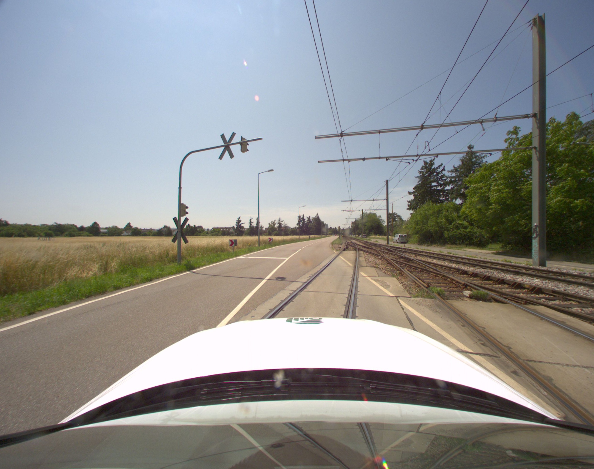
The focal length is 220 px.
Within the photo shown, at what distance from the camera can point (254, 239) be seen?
26.5m

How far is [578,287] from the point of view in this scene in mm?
6785

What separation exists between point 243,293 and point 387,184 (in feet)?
119

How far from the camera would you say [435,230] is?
32.0 m

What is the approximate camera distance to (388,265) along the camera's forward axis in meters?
12.1

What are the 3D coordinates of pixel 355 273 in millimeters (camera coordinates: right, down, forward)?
(2204, 1596, 8962)

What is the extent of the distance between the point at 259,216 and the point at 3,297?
20014 mm

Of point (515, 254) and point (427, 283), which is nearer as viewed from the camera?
point (427, 283)

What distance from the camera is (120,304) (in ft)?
16.2

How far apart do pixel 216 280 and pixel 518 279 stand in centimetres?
1072

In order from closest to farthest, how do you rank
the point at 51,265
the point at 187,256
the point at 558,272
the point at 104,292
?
1. the point at 104,292
2. the point at 51,265
3. the point at 558,272
4. the point at 187,256

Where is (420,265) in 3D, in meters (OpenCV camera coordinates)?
(6.46, 1.73, 12.00)

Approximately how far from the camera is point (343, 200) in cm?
3857

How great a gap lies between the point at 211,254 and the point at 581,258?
24.2m

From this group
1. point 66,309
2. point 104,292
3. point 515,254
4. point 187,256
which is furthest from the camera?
point 515,254

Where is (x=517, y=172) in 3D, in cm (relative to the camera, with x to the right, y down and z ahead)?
(1698, -469, 1745)

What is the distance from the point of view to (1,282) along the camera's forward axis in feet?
17.1

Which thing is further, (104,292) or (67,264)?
(67,264)

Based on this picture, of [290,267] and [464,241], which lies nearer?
[290,267]

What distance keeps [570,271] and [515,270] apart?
2.16 m

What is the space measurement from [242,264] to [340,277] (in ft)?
19.2

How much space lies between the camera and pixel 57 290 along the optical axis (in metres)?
5.91

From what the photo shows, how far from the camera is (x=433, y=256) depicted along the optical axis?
1589cm
